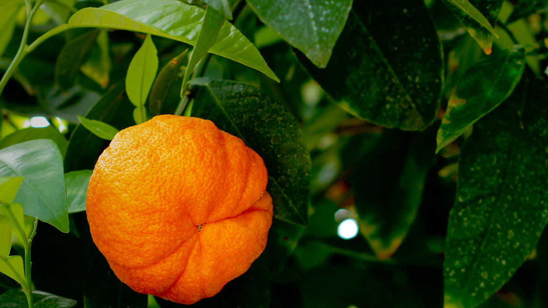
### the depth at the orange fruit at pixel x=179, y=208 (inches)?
That's 8.8 inches.

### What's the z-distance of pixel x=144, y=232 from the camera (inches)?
Roughly 8.6 inches from the viewpoint.

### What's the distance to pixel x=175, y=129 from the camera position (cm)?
Depth: 22.1 centimeters.

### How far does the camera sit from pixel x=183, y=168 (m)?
The camera is 0.216 meters from pixel x=183, y=168.

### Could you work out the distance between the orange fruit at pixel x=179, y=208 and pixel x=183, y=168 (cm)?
Roughly 1.4 centimeters in a straight line.

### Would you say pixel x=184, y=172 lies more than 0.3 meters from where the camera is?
no

